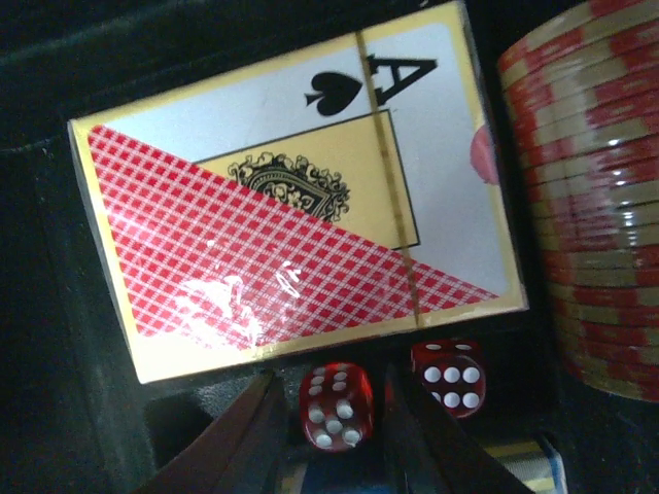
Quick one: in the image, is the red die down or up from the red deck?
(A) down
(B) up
A
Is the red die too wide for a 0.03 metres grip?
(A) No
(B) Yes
A
